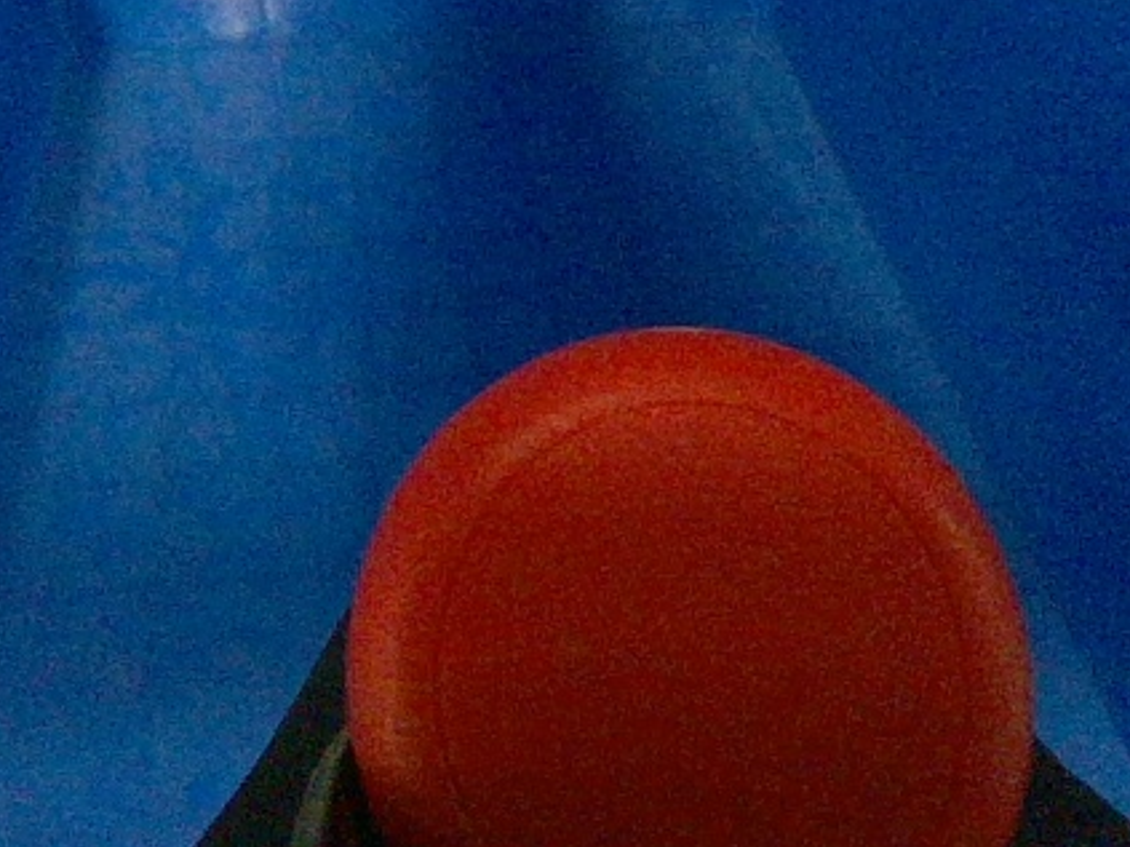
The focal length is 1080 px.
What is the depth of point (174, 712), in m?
0.285
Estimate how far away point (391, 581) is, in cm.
6.6
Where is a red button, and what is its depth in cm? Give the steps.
Location: (693, 629)
Endpoints: (351, 618), (1021, 618)
Apparent span = 1021 - 351 = 670 px
Physical span ≈ 4.1 cm
Distance from the camera = focal length × physical span / apparent span = 1080 × 4.1 / 670 = 6.6 cm
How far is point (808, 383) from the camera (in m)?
0.067
